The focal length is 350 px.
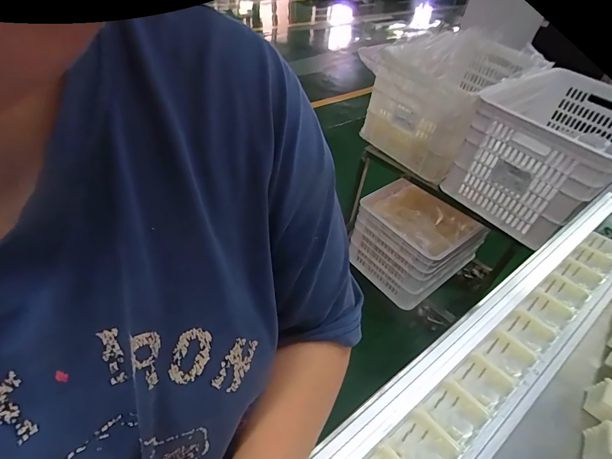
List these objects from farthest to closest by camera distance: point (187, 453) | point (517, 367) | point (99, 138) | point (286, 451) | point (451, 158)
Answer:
point (451, 158) > point (517, 367) > point (286, 451) > point (187, 453) > point (99, 138)

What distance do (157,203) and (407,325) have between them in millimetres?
1567

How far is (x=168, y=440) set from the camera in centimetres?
20.9

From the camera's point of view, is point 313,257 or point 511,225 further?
point 511,225

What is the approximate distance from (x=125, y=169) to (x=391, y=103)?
1152 millimetres

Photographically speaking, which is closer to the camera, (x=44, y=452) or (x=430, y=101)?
(x=44, y=452)

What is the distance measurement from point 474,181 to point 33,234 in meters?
1.127

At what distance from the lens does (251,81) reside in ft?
0.630

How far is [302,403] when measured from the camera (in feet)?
0.960

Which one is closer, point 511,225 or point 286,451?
point 286,451

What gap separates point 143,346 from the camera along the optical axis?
0.179m

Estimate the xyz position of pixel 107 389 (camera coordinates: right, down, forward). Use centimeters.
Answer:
(-10.7, 8.6, 19.0)

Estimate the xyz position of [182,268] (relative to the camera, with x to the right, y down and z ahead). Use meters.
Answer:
(-0.066, 0.021, 0.189)

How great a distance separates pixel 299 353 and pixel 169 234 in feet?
0.557

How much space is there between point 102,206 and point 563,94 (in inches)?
74.02

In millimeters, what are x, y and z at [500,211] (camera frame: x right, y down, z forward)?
(593, -55, 1075)

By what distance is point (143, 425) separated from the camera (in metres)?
0.189

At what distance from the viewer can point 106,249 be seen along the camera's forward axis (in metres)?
0.170

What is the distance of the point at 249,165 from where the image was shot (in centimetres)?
20.0

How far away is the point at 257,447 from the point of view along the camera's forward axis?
274mm

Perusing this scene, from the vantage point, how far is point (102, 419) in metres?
0.189

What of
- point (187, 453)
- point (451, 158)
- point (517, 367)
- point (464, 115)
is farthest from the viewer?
point (451, 158)

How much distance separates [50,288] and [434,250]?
1.221m
